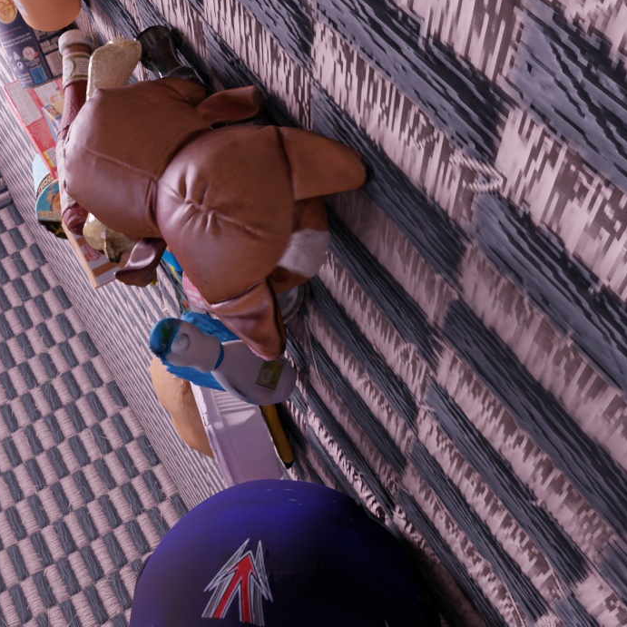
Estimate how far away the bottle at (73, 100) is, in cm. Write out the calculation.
Opposite edges: (76, 28), (71, 232)
Actual span: about 19.8 cm
Span in the image = sqrt((76 - 71)^2 + (232 - 28)^2) = 204 px
Focal length: about 830 px
Depth = focal length * actual span / span in the image = 830 * 19.8 / 204 = 80.6 cm
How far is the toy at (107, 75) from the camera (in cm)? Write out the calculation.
Opposite edges: (118, 38), (109, 261)
Actual span: about 16.1 cm
Span in the image = sqrt((118 - 109)^2 + (261 - 38)^2) = 223 px
Depth = focal length * actual span / span in the image = 830 * 16.1 / 223 = 59.9 cm
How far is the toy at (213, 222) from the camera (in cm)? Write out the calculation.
Opposite edges: (99, 92), (276, 357)
Actual span: about 19.0 cm
Span in the image = sqrt((276 - 99)^2 + (357 - 92)^2) = 319 px
Depth = focal length * actual span / span in the image = 830 * 19.0 / 319 = 49.4 cm
